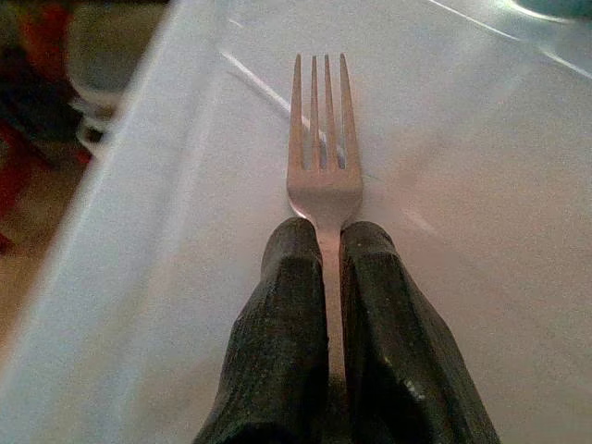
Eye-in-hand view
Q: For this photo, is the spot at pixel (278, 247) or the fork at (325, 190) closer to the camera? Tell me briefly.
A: Pretty sure it's the spot at pixel (278, 247).
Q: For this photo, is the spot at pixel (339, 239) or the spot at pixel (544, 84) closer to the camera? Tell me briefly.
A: Pretty sure it's the spot at pixel (339, 239).
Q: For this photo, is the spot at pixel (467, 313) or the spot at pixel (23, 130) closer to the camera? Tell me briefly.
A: Pretty sure it's the spot at pixel (467, 313).
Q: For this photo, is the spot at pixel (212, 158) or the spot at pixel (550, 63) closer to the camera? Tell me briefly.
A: Pretty sure it's the spot at pixel (212, 158).
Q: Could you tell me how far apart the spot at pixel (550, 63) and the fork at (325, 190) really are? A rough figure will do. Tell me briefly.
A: Around 5 inches, point to point.
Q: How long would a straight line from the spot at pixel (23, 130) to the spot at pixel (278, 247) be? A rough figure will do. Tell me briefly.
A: They're about 41 inches apart.
